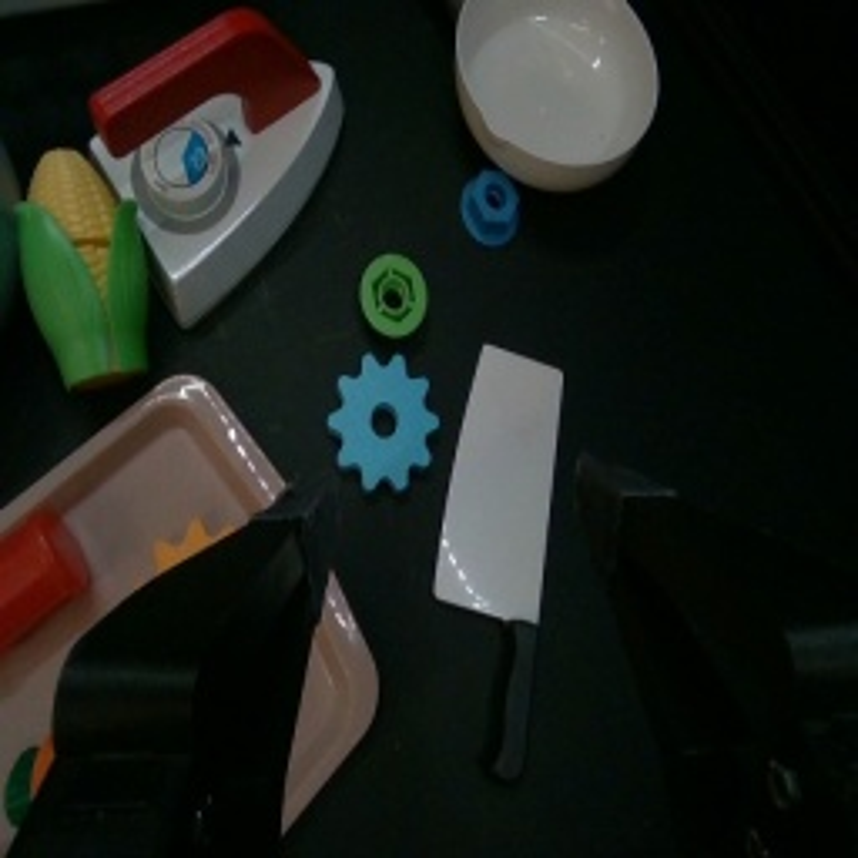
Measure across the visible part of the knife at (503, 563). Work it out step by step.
Real size ≈ 5.1 cm
Edges: (437, 556), (540, 567)
Apparent size = √((540 - 437)² + (567 - 556)²) = 104 px
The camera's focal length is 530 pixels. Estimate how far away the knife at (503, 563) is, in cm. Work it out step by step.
Distance from the camera = focal length · real size / apparent size = 530 · 5.1 / 104 = 26.0 cm
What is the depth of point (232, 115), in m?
0.251
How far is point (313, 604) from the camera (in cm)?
12.4
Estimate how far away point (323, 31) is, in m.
0.309
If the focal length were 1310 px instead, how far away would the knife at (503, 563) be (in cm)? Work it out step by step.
Distance from the camera = focal length · real size / apparent size = 1310 · 5.1 / 104 = 64.2 cm
